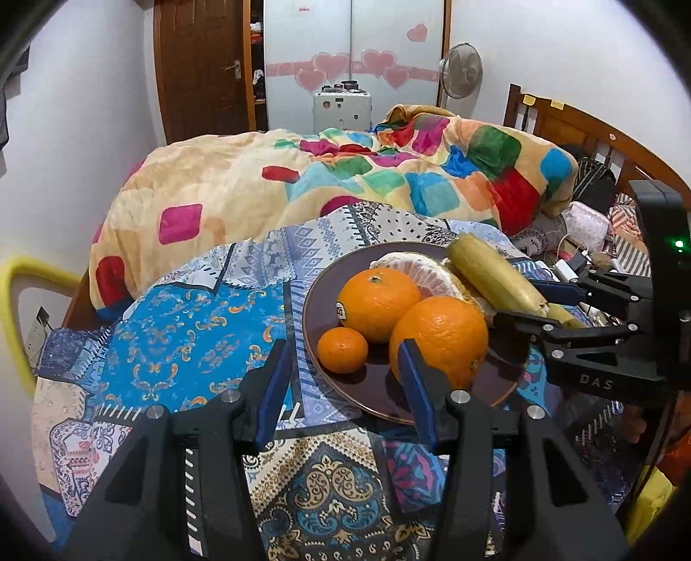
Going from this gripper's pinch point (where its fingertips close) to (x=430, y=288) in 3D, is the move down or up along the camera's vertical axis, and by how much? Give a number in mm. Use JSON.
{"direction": "up", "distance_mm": 27}

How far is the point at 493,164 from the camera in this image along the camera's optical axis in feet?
1.87

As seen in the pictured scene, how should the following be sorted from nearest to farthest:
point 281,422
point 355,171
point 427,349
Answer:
point 427,349 < point 281,422 < point 355,171

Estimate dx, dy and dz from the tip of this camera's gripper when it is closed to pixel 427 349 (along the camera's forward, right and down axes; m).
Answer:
(0.003, 0.043, 0.003)

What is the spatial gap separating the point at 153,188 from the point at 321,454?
0.60m

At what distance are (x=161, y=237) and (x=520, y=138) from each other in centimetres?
83.4

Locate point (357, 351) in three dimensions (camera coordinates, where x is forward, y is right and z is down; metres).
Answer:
(0.165, 0.007, 0.046)

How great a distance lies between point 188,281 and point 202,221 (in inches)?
5.63

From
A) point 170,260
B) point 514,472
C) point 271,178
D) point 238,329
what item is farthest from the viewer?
point 271,178

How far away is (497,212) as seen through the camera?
507 mm

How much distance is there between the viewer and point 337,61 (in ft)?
4.64

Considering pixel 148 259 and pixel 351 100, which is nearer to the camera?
pixel 148 259

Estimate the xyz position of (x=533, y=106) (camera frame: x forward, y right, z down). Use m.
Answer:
(0.974, 1.052, -0.967)

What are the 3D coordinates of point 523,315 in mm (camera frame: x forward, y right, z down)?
(150, 120, 25)

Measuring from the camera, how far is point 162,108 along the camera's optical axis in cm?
161.1

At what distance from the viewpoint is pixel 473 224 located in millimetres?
488

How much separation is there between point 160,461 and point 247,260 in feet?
1.19

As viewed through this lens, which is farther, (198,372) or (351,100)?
(351,100)

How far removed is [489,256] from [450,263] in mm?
45

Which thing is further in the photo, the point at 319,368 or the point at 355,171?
the point at 355,171

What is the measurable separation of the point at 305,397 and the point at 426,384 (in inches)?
4.61

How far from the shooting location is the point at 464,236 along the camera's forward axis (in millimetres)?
219

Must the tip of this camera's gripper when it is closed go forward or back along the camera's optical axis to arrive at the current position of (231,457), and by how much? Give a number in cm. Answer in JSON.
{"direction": "back", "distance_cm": 7.9}

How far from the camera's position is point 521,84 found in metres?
1.00

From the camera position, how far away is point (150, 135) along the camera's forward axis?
1.66 m

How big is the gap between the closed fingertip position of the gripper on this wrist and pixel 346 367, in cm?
4.0

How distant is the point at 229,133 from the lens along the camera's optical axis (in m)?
2.01
